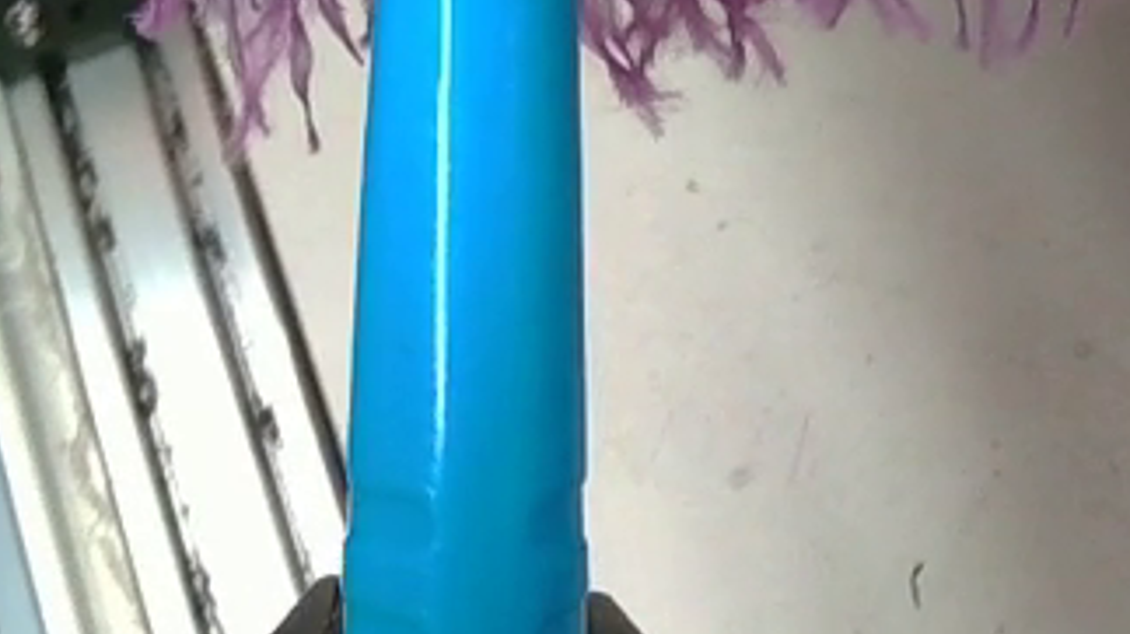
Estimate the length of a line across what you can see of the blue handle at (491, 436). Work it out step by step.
Real size: about 1.9 cm
Edges: (350, 435), (581, 438)
Size in the image = sqrt((581 - 350)^2 + (438 - 435)^2) = 231 px
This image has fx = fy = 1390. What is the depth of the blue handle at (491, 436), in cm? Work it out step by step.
Distance from the camera = focal length * real size / size in the image = 1390 * 1.9 / 231 = 11.4 cm
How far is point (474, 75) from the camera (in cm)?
11.7
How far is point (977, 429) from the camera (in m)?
0.377
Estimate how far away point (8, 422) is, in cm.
39.6
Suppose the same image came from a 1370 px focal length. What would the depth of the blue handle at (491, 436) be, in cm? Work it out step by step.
Distance from the camera = focal length * real size / size in the image = 1370 * 1.9 / 231 = 11.3 cm
